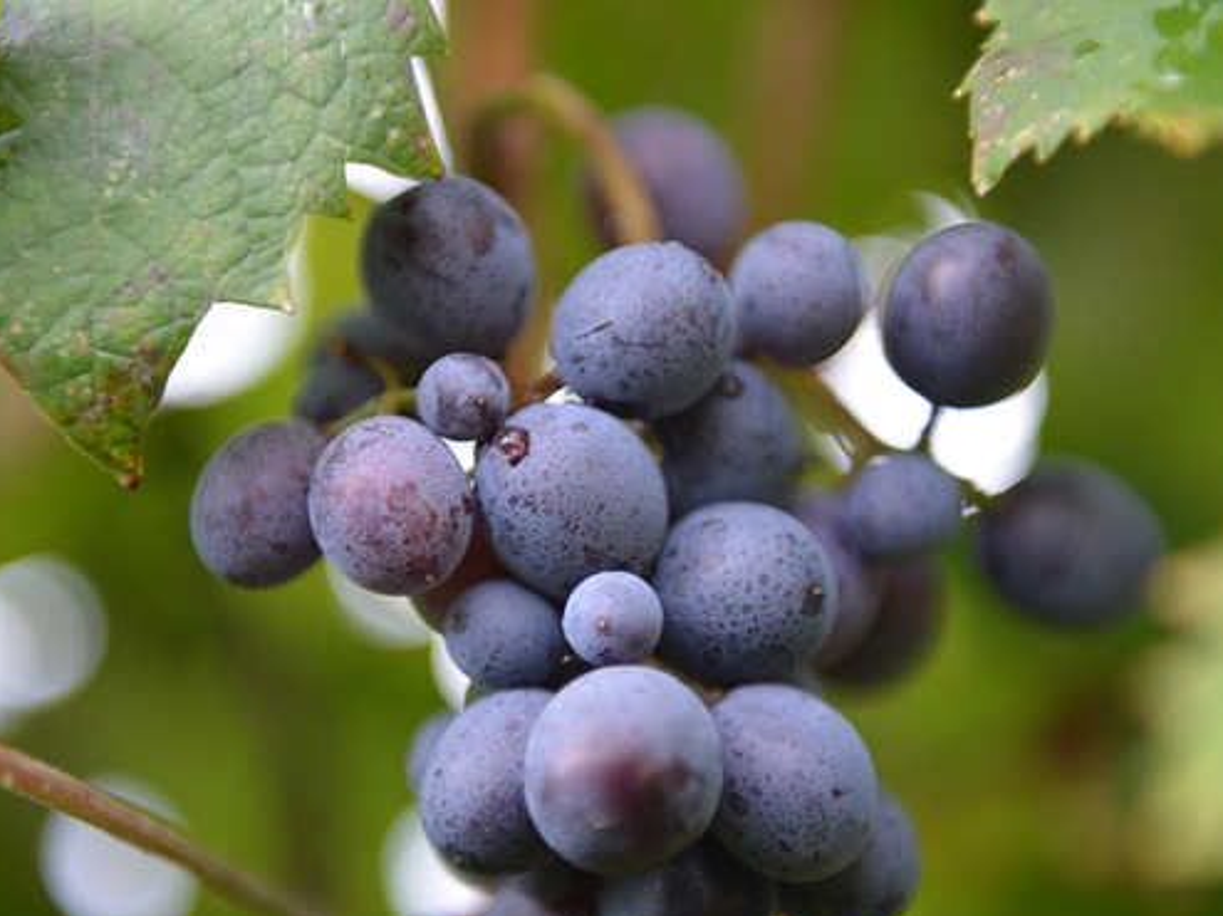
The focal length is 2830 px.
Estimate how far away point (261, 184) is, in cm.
24.3
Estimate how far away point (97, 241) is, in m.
0.240
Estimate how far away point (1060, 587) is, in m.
0.283
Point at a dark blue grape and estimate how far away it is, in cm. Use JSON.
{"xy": [622, 771], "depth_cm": 21.2}
